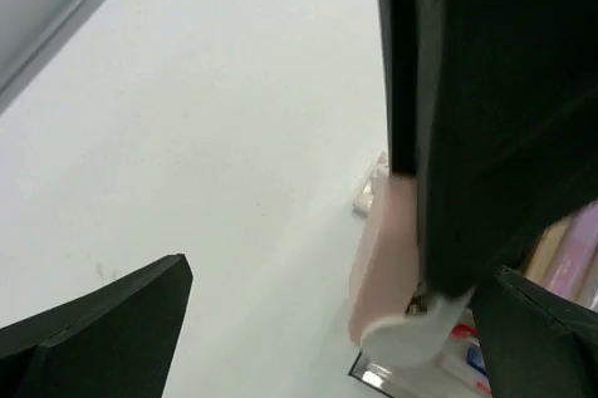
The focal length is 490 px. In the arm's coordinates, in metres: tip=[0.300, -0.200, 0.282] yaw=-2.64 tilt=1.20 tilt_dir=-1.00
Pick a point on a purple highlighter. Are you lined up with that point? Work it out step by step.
Purple highlighter: pixel (574, 255)
Going straight down, the gripper lands at: (398, 332)
Offset right in the image ≈ 0.139 m
Offset up in the image ≈ 0.052 m
Image right, in the arm's axes = (cos(yaw), sin(yaw)) = (cos(-2.64), sin(-2.64)) = (-0.877, -0.481)
Image up, in the arm's axes = (-sin(yaw), cos(yaw)) = (0.481, -0.877)
Move = offset right × image right + offset up × image up = 0.139 × (-0.877, -0.481) + 0.052 × (0.481, -0.877) = (-0.097, -0.112) m
New position = tip + move = (0.300, -0.200) + (-0.097, -0.112) = (0.203, -0.312) m
Distance to move = √((-0.097)² + (-0.112)²) = 0.148 m
Lined up (within 0.02 m)? 0.148 ≥ 0.02, so no
